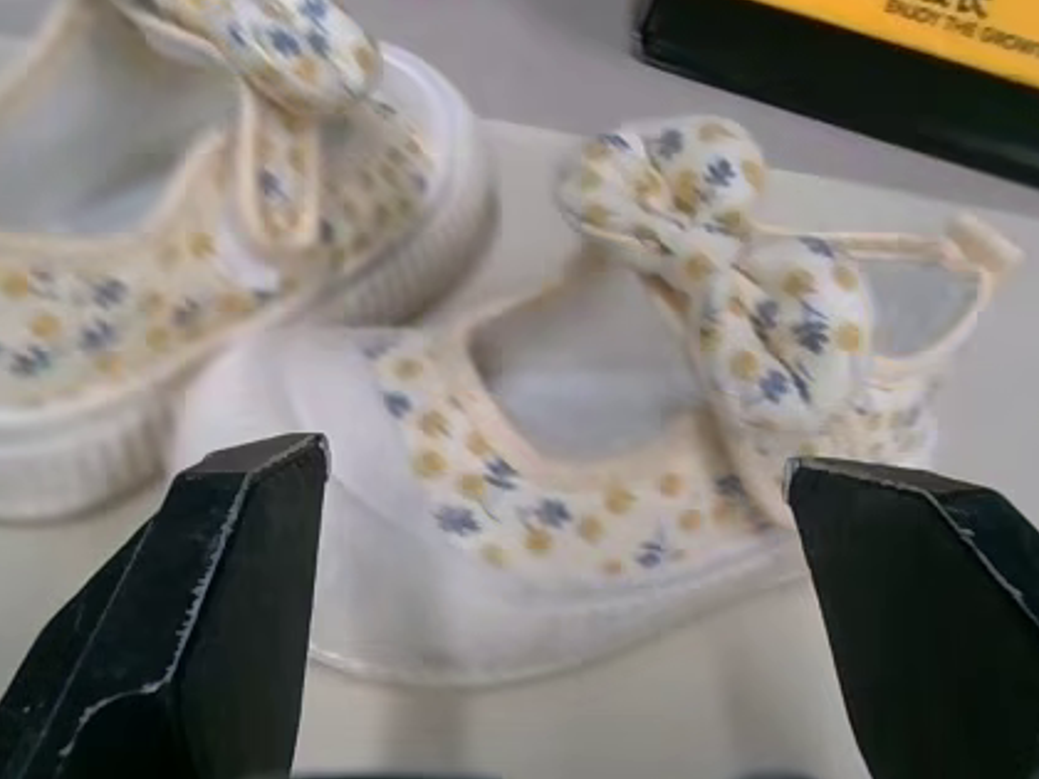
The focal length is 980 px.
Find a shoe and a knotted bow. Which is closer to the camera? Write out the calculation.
Shoe: pixel (201, 164), depth ≈ 19.8 cm
Knotted bow: pixel (768, 305), depth ≈ 17.3 cm
Depths: 17.3 < 19.8
Closer: knotted bow
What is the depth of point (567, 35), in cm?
37.7
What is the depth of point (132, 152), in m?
0.23
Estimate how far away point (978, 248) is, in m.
0.23
